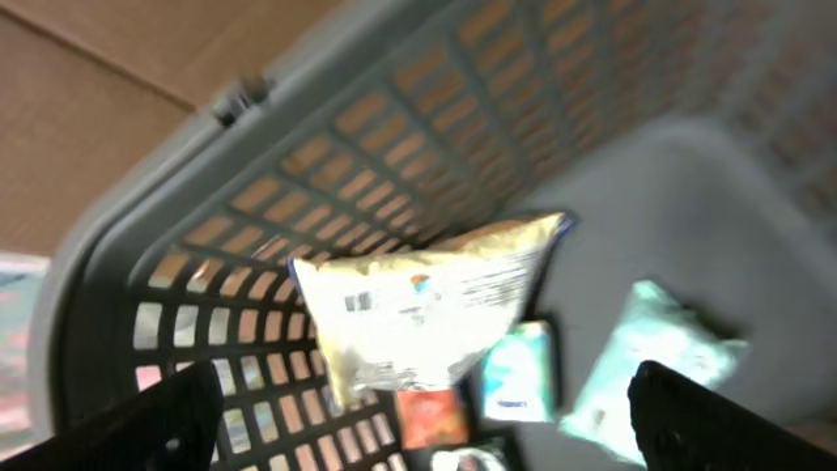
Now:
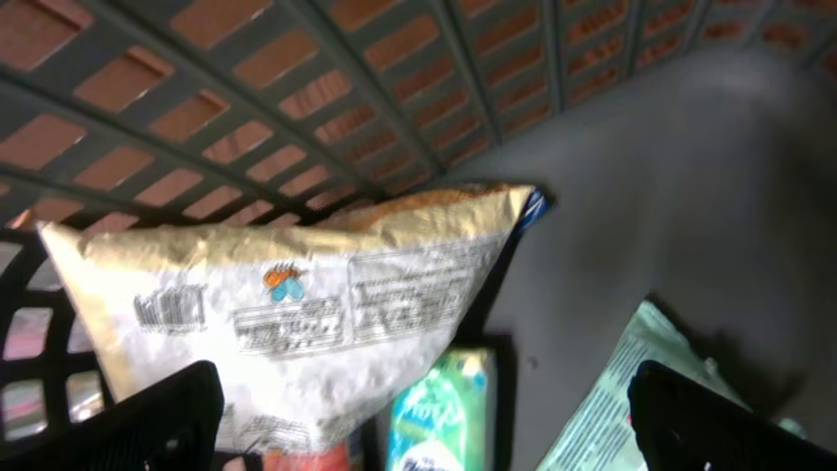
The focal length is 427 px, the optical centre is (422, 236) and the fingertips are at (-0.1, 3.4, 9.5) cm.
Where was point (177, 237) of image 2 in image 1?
[360, 261]
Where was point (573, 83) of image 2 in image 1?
[578, 147]
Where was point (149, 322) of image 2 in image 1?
[352, 309]
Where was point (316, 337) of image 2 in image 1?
[439, 315]
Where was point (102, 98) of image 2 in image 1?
[320, 181]
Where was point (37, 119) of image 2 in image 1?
[288, 195]
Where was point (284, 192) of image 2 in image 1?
[407, 232]
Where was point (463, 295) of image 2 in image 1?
[526, 284]
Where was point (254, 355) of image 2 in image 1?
[405, 326]
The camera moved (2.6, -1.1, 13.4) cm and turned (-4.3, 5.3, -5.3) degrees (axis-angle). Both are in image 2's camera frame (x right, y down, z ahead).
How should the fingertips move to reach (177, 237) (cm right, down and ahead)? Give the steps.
Match in image 1: (360, 261)
Lens distortion: small
Without the rotation = (360, 261) rotated by (4.3, -5.3, 5.3) degrees = (319, 221)
Disparity in x = 319 − 177 = 142 px
Pixels from centre = 319 − 422 = -103 px
Depth = (focal length × move right − pixels from centre × move ahead) / disparity = (427 × 2.6 − (-103) × 13.4) / 142 = (1110.2 − (-1380.2)) / 142 = 2490.4 / 142 = 17.5 cm
Right of the camera ≈ -10.2 cm
Down from the camera ≈ 0.0 cm
Offset = (right, down, depth) − fingertips = (-10.2, 0.0, 17.5) − (-0.1, 3.4, 9.5) = (-10.1, -3.4, 8.0) cm
Would the fingertips close on that exact spot? no
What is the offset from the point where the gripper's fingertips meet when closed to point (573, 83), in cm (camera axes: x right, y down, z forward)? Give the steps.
Match in image 1: (578, 147)
Lens distortion: small
Without the rotation = (578, 147) rotated by (4.3, -5.3, 5.3) degrees = (546, 129)
Disparity in y = 129 − 83 = 46 px
Pixels from centre = 129 − 236 = -107 px
Depth = (focal length × move down − pixels from centre × move ahead) / disparity = (427 × (-1.1) − (-107) × 13.4) / 46 = (-469.7 − (-1433.8)) / 46 = 964.1 / 46 = 21.0 cm
Right of the camera ≈ 7.5 cm
Down from the camera ≈ -7.6 cm
Offset = (right, down, depth) − fingertips = (7.5, -7.6, 21.0) − (-0.1, 3.4, 9.5) = (7.6, -11.0, 11.5) cm
Would the fingertips close on that exact spot? no
